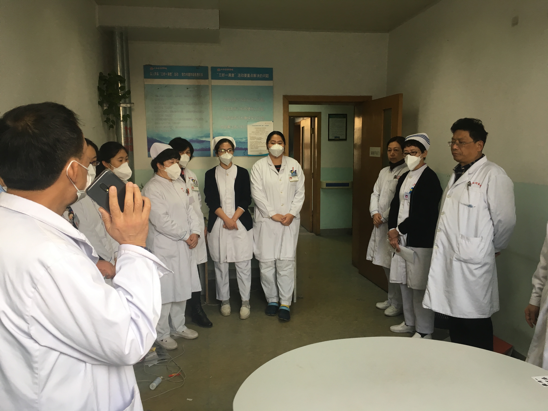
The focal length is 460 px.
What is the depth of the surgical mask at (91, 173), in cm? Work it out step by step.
Opposite edges: (90, 163), (91, 182)
Real size ~ 11.6 cm
Size in pixels = sqrt((91 - 90)**2 + (182 - 163)**2) = 19 px
Distance = focal length * real size / size in pixels = 460 * 11.6 / 19 = 280.8 cm
